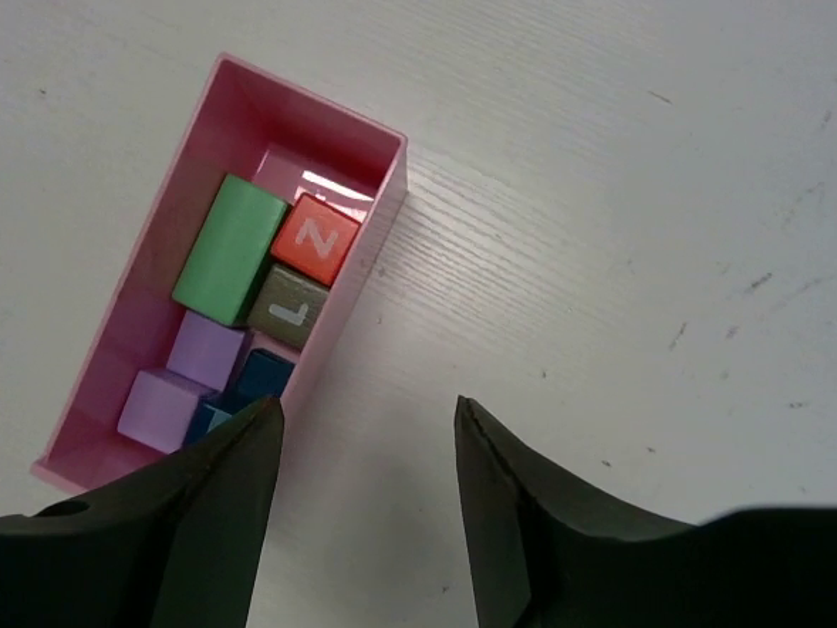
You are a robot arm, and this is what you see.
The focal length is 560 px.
Q1. Relative to the fingertips, is the green block located at (222, 276) or the pink box located at (259, 128) nearer?
A. the pink box
B. the green block
A1. B. the green block

Q2. Can you confirm the purple block located at (161, 404) lies to the right of the end effector?
A. Yes
B. No
A2. B. No

Q3. Depth to the purple block located at (161, 404), please.
A. 72.8cm
B. 23.8cm
C. 41.6cm
D. 127.2cm
A3. B. 23.8cm

